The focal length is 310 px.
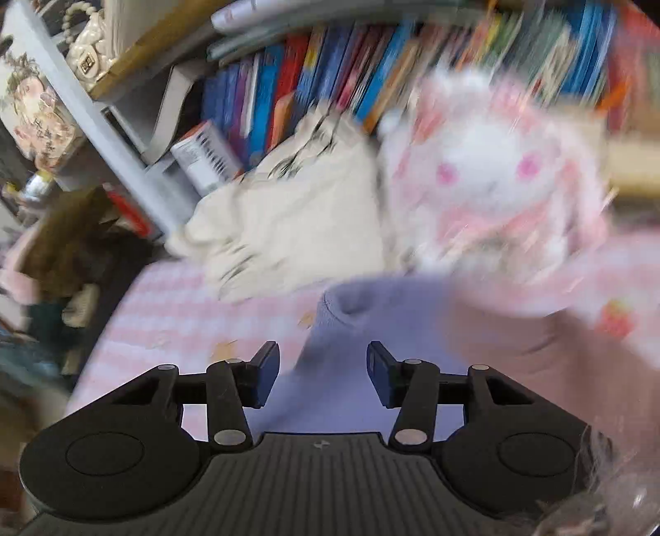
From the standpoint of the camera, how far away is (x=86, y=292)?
1.626 feet

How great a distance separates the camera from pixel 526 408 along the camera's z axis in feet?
0.190

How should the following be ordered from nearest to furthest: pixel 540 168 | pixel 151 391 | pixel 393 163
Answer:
pixel 151 391, pixel 540 168, pixel 393 163

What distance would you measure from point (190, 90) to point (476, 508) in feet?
1.429

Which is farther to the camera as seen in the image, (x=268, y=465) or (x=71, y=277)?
(x=71, y=277)

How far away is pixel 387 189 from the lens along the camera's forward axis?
26.1cm

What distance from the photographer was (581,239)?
0.638 ft

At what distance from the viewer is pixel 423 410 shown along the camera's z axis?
0.066 meters

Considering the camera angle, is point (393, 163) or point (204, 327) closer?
point (393, 163)

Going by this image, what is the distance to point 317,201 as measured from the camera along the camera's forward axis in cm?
31.3

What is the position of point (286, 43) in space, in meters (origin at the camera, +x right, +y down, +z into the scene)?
(-0.038, -0.257, 0.268)

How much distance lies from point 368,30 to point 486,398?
322 mm

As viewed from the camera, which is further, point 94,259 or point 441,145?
point 94,259

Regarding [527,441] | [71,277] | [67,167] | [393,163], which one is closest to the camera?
[527,441]

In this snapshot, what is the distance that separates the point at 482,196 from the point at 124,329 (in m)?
0.558

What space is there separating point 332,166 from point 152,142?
0.888ft

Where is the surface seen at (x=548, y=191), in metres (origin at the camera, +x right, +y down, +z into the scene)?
(0.163, -0.059, 0.169)

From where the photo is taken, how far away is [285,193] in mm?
332

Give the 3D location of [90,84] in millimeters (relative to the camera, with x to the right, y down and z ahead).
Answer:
(-308, -256, 264)

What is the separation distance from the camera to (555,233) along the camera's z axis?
0.641ft

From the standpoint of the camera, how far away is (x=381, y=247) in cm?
28.8

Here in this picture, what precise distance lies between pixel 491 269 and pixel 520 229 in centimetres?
4.8

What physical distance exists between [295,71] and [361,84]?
0.078 m
